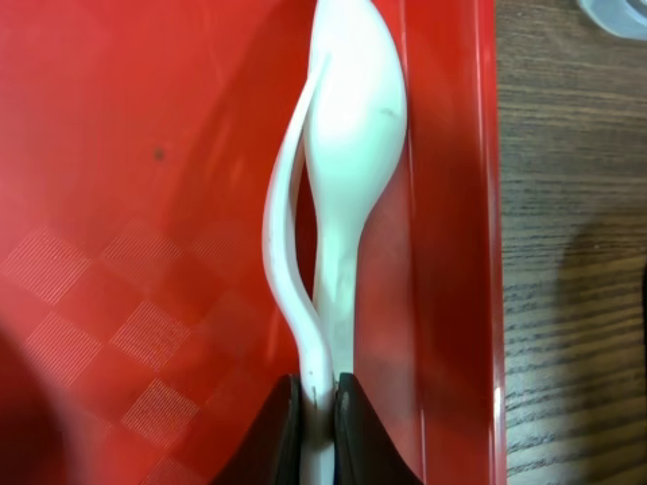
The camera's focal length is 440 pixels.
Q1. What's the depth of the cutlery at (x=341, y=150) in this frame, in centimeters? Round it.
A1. ~10 centimeters

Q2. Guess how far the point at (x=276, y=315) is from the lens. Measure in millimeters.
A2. ~103 millimeters

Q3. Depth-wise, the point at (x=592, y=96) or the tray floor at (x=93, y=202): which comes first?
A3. The tray floor at (x=93, y=202)

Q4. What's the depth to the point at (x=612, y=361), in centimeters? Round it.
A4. ~14 centimeters

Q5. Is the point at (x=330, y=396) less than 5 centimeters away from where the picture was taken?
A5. No

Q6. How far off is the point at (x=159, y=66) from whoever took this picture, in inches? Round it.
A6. ~4 inches

